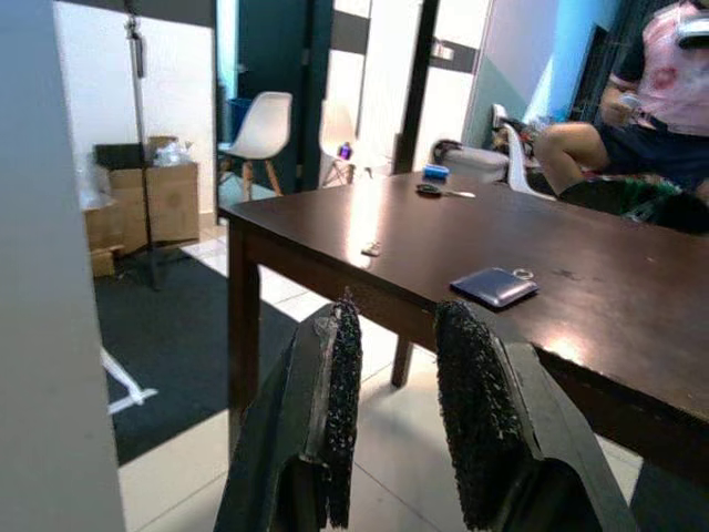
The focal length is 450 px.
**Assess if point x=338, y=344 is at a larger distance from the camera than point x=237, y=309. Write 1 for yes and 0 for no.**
0

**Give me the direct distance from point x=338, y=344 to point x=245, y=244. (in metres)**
roughly 0.638 m

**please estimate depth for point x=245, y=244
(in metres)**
roughly 0.704 m

